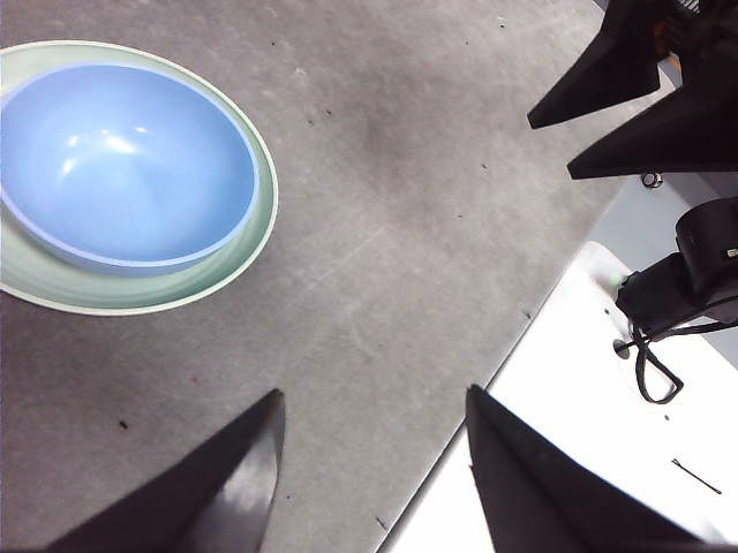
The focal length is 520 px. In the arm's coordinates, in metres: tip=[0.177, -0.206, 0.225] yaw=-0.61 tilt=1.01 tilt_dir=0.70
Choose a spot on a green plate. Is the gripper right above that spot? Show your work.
Green plate: at (37, 277)
Spot straight below the gripper: (233, 533)
Gap right in the image ≈ -0.120 m
Gap up in the image ≈ 0.102 m
Image right, in the arm's axes = (cos(yaw), sin(yaw)) = (cos(-0.61), sin(-0.61)) = (0.820, -0.573)
Image up, in the arm's axes = (-sin(yaw), cos(yaw)) = (0.573, 0.820)
Move = gap right × image right + gap up × image up = -0.120 × (0.820, -0.573) + 0.102 × (0.573, 0.820) = (-0.040, 0.152) m
Target = tip + move = (0.177, -0.206) + (-0.040, 0.152) = (0.137, -0.054) m
Distance to move = √((-0.040)² + 0.152²) = 0.157 m
Lined up (within 0.02 m)? 0.157 ≥ 0.02, so no
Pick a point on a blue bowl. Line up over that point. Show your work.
Blue bowl: at (129, 173)
Spot straight below the gripper: (233, 533)
Gap right in the image ≈ -0.102 m
Gap up in the image ≈ 0.206 m
Image right, in the arm's axes = (cos(yaw), sin(yaw)) = (cos(-0.61), sin(-0.61)) = (0.820, -0.573)
Image up, in the arm's axes = (-sin(yaw), cos(yaw)) = (0.573, 0.820)
Move = gap right × image right + gap up × image up = -0.102 × (0.820, -0.573) + 0.206 × (0.573, 0.820) = (0.034, 0.227) m
Target = tip + move = (0.177, -0.206) + (0.034, 0.227) = (0.211, 0.021) m
Distance to move = √(0.034² + 0.227²) = 0.230 m
Already lined up (within 0.02 m)? 0.230 ≥ 0.02, so no
